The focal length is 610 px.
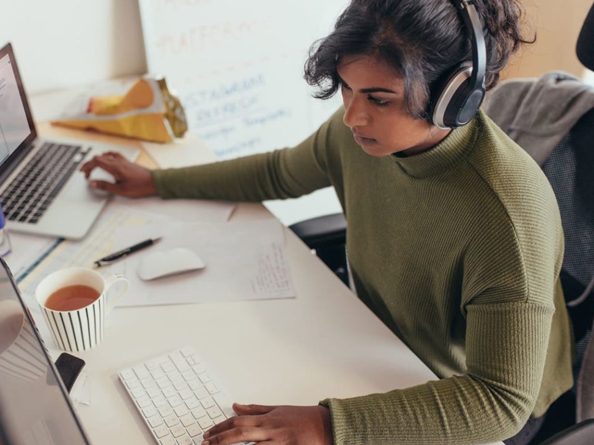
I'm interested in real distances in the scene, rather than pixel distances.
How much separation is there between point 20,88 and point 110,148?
23 cm

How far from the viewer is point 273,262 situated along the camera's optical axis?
1.04m

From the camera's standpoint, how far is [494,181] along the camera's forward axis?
0.82 metres

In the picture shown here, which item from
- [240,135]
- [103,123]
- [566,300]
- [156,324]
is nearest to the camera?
[156,324]

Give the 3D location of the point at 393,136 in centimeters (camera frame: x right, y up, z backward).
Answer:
(13, 12, -83)

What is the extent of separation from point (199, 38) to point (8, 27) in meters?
0.45

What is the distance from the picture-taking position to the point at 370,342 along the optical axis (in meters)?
0.89

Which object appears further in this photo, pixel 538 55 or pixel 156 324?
pixel 538 55

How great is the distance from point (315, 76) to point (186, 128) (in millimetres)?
570

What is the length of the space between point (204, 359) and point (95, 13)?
943 mm

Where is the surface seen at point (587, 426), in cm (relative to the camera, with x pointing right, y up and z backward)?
(39, -28, -84)

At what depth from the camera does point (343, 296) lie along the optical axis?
3.20 feet

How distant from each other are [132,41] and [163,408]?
102 centimetres

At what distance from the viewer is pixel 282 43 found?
170cm

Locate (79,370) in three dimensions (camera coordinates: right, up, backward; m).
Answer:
(-0.29, -0.20, -0.79)

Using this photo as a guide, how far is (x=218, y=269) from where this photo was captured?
40.1 inches

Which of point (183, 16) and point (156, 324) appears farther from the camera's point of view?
point (183, 16)

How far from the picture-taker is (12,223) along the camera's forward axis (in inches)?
42.2

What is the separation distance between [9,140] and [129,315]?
442mm

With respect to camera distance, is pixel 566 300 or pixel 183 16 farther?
pixel 183 16

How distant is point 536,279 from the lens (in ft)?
2.53

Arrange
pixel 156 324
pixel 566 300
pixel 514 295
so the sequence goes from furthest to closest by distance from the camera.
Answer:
1. pixel 566 300
2. pixel 156 324
3. pixel 514 295

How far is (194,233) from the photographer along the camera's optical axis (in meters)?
1.10
